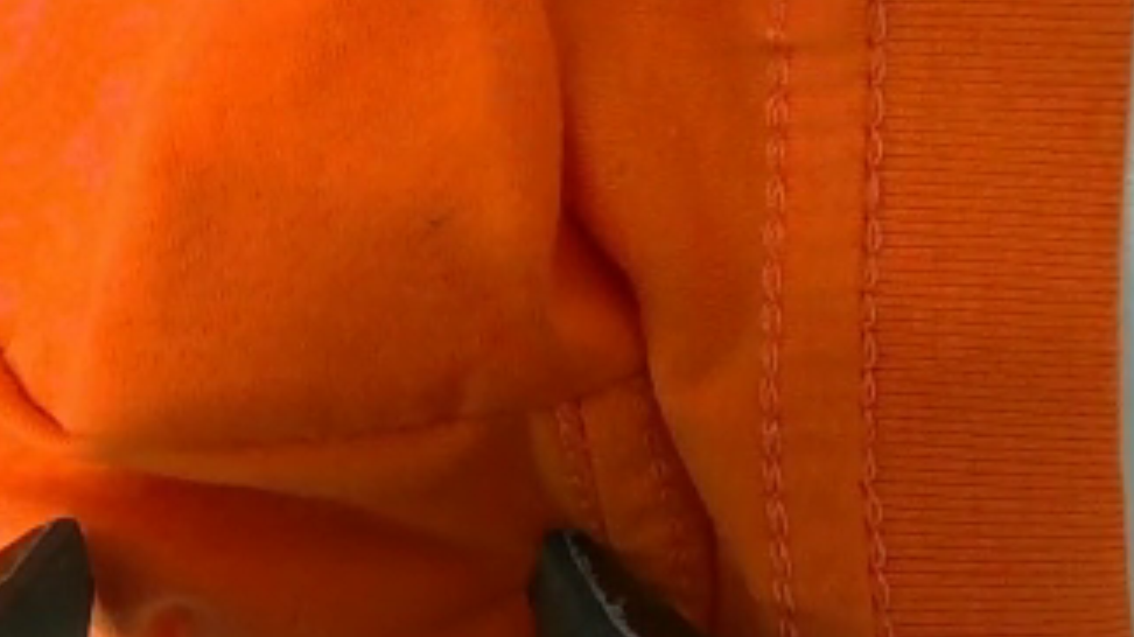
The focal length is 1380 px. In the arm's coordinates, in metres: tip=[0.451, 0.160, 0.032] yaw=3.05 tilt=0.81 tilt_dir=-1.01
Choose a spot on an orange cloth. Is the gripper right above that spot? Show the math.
Orange cloth: pixel (334, 71)
Spot straight below the gripper: (310, 561)
Error right in the image ≈ 0.010 m
Error up in the image ≈ 0.052 m
Image right, in the arm's axes = (cos(yaw), sin(yaw)) = (cos(3.05), sin(3.05)) = (-0.996, 0.091)
Image up, in the arm's axes = (-sin(yaw), cos(yaw)) = (-0.091, -0.996)
Move = error right * image right + error up * image up = 0.010 * (-0.996, 0.091) + 0.052 * (-0.091, -0.996) = (-0.015, -0.051) m
New position = tip + move = (0.451, 0.160) + (-0.015, -0.051) = (0.436, 0.109) m
Length of the move = sqrt((-0.015)^2 + (-0.051)^2) = 0.053 m
Lined up (within 0.02 m)? 0.053 >= 0.02, so no
